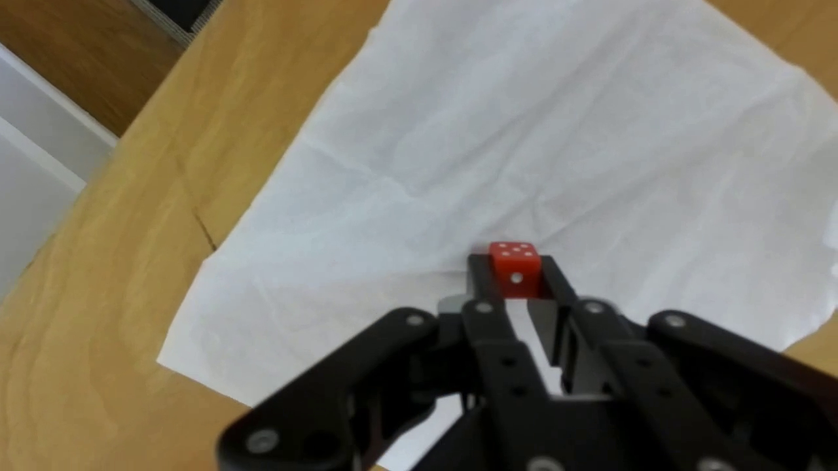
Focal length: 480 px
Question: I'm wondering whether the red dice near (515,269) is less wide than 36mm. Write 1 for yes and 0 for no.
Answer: 1

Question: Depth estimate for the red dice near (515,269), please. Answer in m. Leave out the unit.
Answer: 0.16

